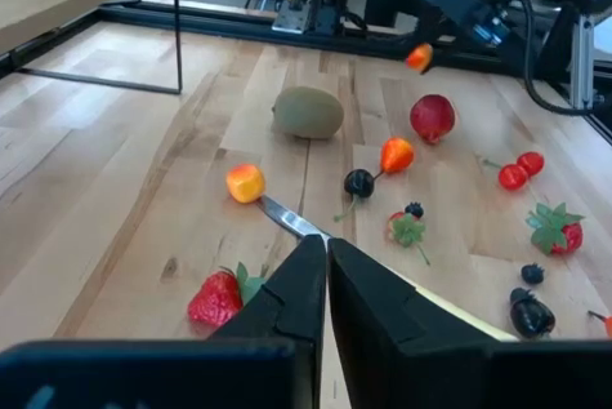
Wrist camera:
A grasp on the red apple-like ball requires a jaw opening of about 5 cm.
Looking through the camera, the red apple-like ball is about 44 cm away.
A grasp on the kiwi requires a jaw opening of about 5 cm.
